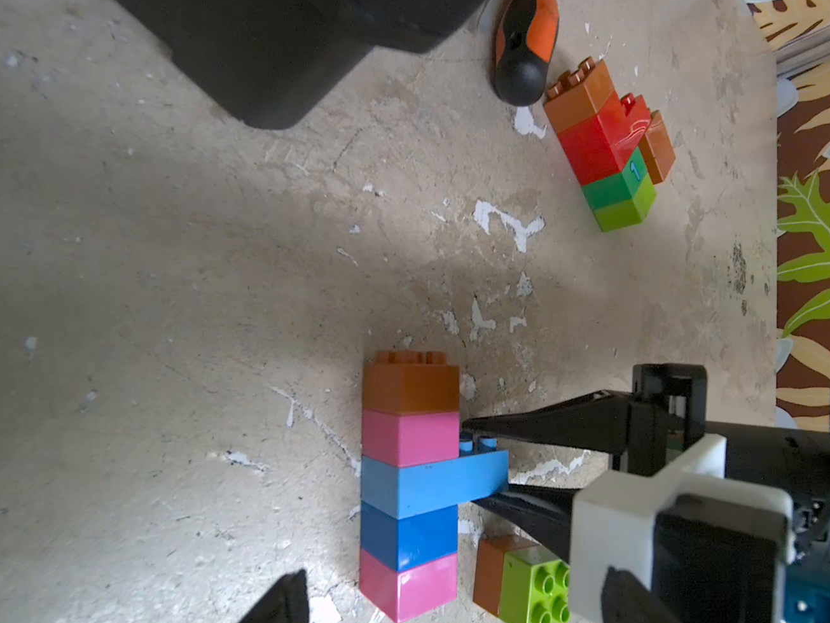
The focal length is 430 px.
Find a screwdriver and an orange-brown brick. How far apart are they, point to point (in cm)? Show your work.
Screwdriver: at (522, 40), depth: about 22.8 cm
Orange-brown brick: at (490, 570), depth: about 23.2 cm
Offset in the image plane: about 26.7 cm
Depth offset = 23.2 - 22.8 = 0.4 cm
Straight-line distance = sqrt(offset in the image plane^2 + depth offset^2) = sqrt(26.7^2 + 0.4^2) = 26.7 cm
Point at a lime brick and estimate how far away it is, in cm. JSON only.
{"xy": [532, 593], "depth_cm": 21.2}
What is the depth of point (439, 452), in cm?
18.3
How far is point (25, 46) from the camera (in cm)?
12.5
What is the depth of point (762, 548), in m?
0.093
